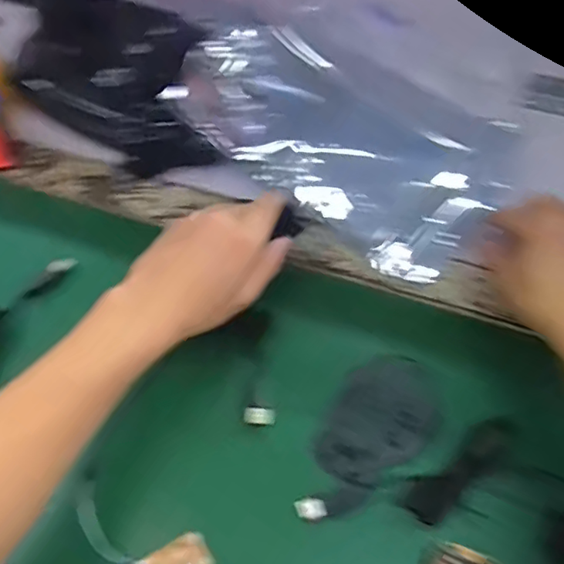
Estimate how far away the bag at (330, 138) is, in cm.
53.5
